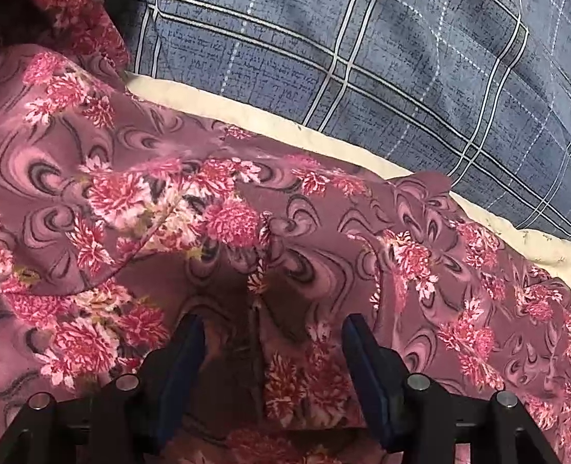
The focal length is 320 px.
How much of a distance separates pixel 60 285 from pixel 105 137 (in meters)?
0.07

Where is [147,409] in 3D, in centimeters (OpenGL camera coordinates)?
(-3.5, -4.5, -6.6)

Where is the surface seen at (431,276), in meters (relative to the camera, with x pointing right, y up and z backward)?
(0.087, -0.026, -0.173)

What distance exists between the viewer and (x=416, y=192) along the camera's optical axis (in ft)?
0.68

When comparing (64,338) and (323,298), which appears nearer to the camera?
(64,338)

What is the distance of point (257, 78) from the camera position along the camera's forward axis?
0.21 metres

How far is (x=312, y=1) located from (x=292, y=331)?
0.21 metres

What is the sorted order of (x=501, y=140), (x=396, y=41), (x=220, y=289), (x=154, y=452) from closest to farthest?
(x=154, y=452) → (x=220, y=289) → (x=396, y=41) → (x=501, y=140)

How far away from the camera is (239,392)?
0.11m

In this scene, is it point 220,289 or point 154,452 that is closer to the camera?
point 154,452

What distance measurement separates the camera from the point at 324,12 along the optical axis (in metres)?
0.19

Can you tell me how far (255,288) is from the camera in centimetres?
12.2

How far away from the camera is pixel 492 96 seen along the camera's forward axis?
0.23 meters

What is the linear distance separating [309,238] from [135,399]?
9.5 centimetres

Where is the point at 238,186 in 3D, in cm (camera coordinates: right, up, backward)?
(-2.0, 1.9, -13.3)

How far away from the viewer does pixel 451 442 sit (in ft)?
0.17

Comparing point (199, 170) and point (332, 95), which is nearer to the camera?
point (199, 170)

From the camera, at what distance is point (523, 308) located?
0.683 ft

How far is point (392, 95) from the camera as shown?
0.742 ft

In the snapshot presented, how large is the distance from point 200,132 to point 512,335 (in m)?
0.27

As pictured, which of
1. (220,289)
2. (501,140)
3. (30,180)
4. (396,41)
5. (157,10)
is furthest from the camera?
(501,140)

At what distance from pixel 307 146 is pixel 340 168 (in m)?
0.05

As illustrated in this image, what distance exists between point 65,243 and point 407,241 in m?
0.17
